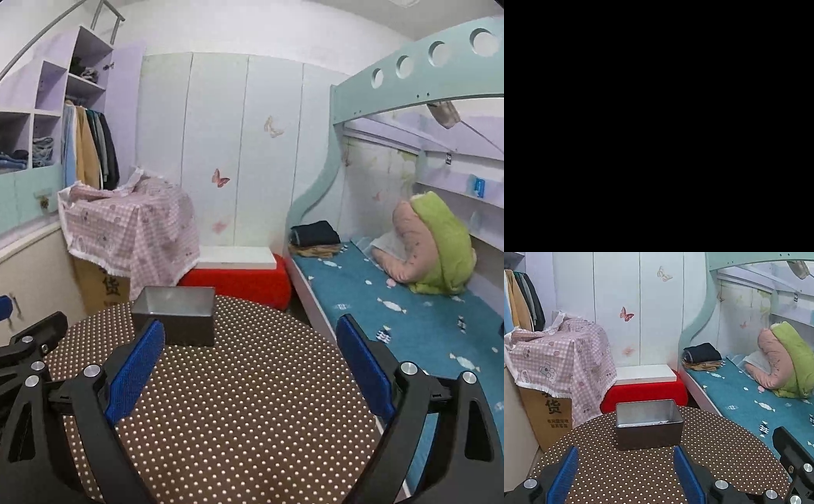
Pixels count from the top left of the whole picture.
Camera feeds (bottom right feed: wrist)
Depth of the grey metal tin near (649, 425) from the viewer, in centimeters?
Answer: 36.4 centimeters
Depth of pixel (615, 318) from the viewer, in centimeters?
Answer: 157.7 centimeters
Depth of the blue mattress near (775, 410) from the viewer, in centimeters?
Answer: 108.6 centimeters
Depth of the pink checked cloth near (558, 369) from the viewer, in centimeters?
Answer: 86.4 centimeters
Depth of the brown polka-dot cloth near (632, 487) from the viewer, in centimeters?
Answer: 29.2 centimeters
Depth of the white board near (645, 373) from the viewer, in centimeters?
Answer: 161.1 centimeters
